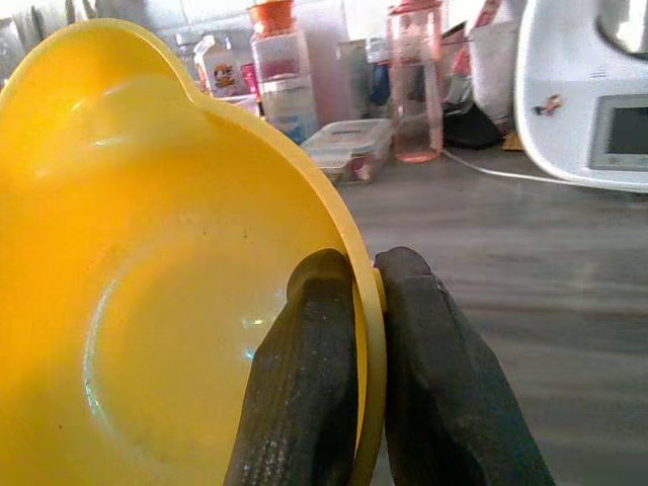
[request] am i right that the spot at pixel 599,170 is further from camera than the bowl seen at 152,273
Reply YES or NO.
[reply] YES
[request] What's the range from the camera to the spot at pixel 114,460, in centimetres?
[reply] ~13.0 cm
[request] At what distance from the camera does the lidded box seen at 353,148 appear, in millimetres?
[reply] ~530 mm
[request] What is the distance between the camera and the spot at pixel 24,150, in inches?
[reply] ~4.9 in
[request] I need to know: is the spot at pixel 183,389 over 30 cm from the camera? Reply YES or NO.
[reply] NO
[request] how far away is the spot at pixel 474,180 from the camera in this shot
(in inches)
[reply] ~20.4 in
